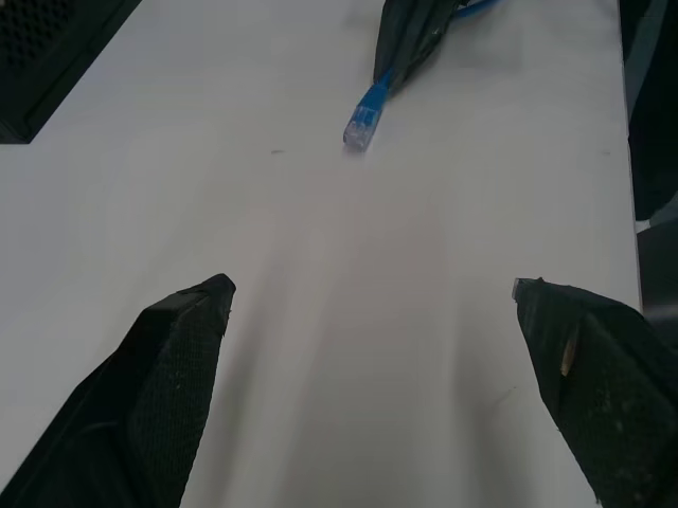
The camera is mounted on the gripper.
Give the pixel coordinates of the plug.
Answer:
(361, 122)
So how far is pixel (580, 433) from pixel (266, 261)? Round it.
Answer:
0.13m
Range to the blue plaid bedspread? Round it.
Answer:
This image doesn't seem to have a blue plaid bedspread in it.
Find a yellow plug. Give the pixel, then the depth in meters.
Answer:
I don't see a yellow plug.
Quick one: pixel (311, 468) nearer the lens than pixel (92, 80)?
Answer:
yes
